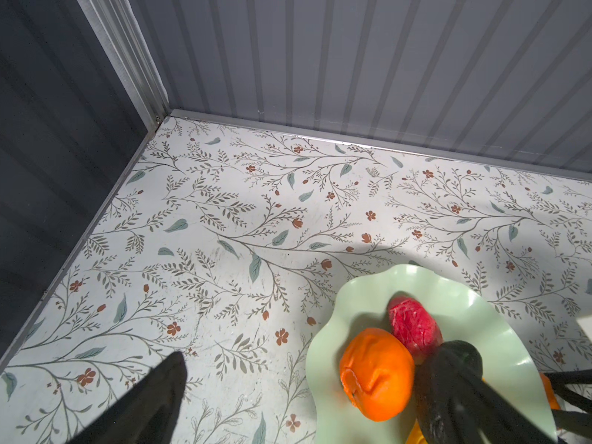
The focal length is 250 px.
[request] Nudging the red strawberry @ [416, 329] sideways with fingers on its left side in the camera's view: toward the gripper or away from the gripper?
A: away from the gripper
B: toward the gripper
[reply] A
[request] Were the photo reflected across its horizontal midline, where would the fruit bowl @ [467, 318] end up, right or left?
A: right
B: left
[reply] A
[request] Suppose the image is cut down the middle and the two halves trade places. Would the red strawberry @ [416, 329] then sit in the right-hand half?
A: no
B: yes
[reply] A
